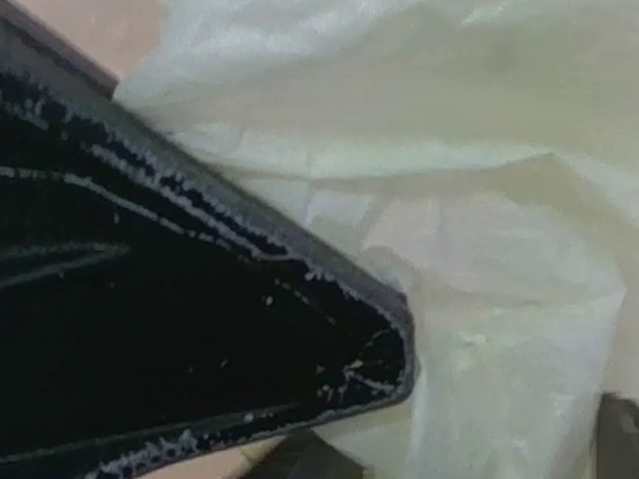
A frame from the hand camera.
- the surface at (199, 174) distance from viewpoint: 4 inches
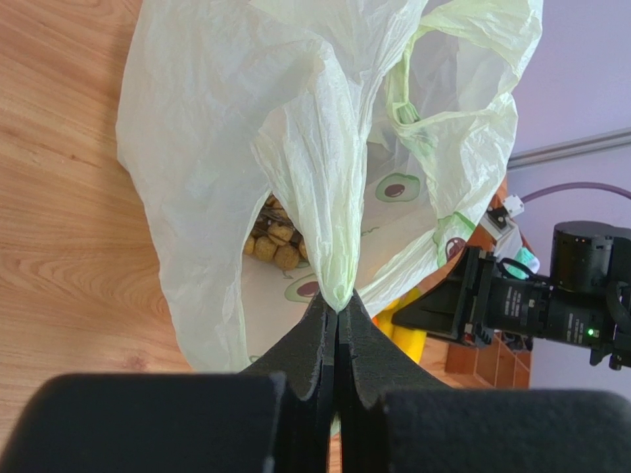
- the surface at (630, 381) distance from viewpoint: 29 inches
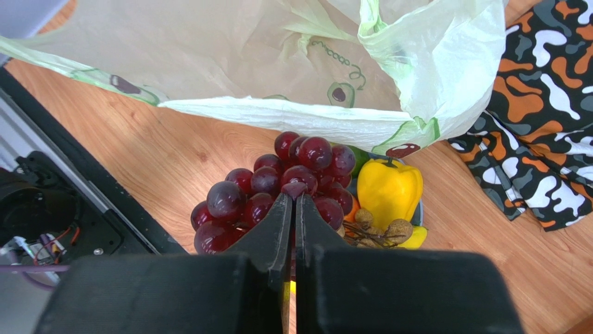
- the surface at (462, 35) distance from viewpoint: 7 inches
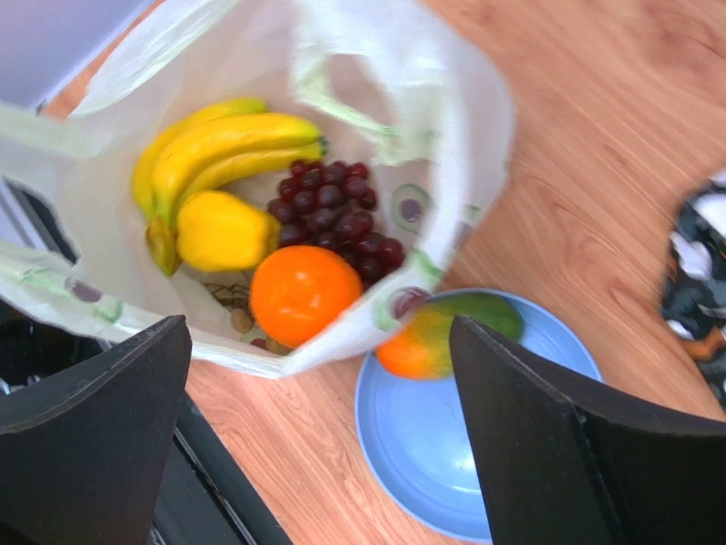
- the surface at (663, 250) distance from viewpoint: 17 inches
